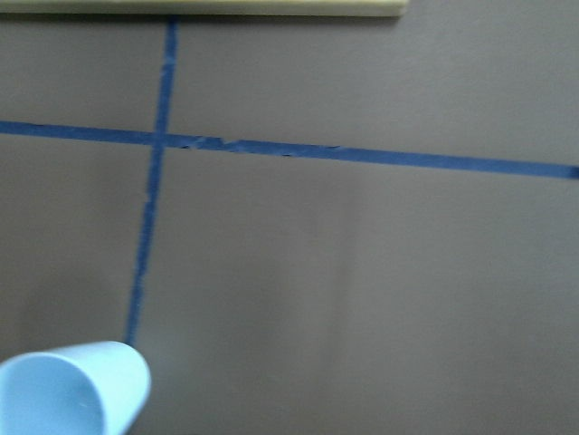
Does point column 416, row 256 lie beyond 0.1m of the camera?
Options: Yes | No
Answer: Yes
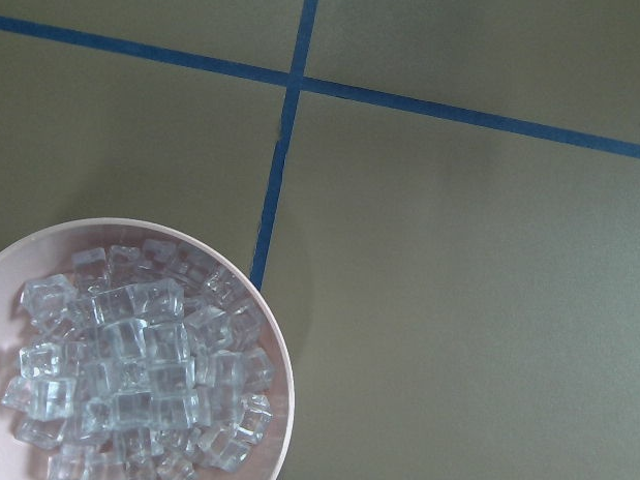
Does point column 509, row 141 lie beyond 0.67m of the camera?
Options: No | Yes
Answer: No
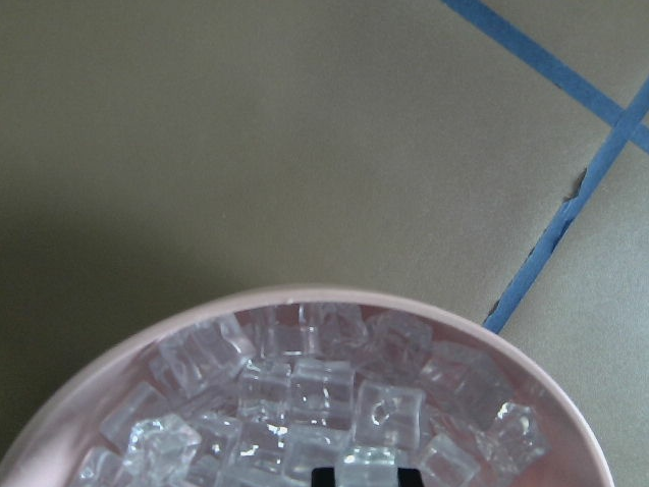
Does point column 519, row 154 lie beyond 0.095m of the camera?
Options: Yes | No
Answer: Yes
